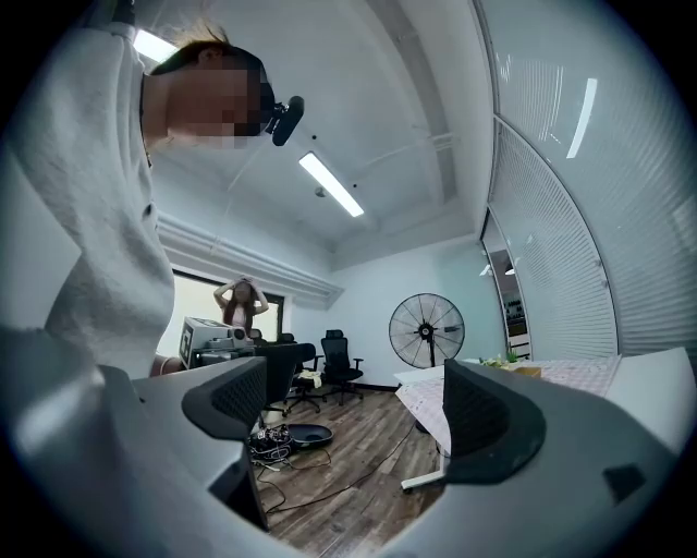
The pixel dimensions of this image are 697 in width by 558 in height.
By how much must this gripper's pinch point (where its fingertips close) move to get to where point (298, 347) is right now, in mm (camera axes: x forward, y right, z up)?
(106, -64, -41)

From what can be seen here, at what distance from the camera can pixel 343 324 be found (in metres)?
3.246

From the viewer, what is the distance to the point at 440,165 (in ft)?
7.029

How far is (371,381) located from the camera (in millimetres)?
2625

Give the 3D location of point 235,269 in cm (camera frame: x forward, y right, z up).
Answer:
(204.7, -161.2, 13.0)

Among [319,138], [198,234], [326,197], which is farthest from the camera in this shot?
[326,197]

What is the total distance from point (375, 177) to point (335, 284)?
2100 mm

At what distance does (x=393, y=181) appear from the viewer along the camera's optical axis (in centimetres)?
250.6

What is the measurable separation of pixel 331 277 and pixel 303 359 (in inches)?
139.88

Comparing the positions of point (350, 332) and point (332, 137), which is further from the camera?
point (350, 332)

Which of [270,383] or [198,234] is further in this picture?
[198,234]

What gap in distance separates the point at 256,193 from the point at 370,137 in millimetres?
1985

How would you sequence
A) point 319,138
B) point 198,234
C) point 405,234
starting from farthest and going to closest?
point 405,234, point 319,138, point 198,234

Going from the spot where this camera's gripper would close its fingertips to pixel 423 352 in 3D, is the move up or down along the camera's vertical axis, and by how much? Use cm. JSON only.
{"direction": "down", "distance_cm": 71.9}

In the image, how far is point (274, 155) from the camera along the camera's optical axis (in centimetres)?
183.4

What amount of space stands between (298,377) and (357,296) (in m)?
1.787

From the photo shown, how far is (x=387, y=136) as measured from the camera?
5.863 ft

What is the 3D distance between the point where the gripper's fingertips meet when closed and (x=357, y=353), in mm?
3111

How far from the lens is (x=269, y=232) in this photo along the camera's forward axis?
2613mm

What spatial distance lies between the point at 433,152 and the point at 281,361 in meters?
2.721

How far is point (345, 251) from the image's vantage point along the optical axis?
372.7 cm

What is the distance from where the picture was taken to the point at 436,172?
2.112 metres

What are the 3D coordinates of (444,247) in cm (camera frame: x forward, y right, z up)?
(253.7, 159.3, 52.4)

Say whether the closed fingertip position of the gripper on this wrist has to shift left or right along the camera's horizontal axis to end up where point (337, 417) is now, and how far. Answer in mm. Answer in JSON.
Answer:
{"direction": "left", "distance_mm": 156}

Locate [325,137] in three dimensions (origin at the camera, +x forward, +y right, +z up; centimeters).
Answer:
(176.9, -33.3, 186.0)

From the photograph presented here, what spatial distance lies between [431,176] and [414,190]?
525mm
